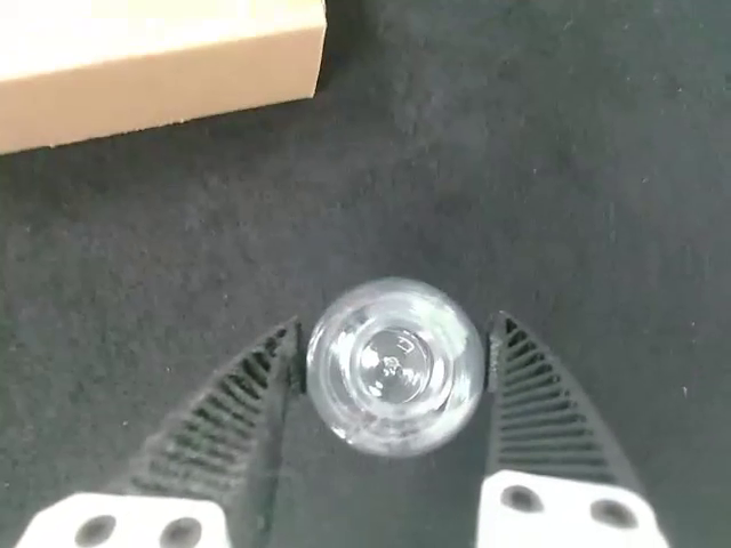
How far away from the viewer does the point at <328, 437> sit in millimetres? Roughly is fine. 198 mm
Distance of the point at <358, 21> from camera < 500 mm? yes
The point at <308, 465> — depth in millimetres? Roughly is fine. 197 mm
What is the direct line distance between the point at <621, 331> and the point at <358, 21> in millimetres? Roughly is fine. 169 mm
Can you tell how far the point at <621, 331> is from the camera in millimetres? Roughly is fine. 215 mm
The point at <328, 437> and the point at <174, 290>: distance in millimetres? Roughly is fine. 81 mm
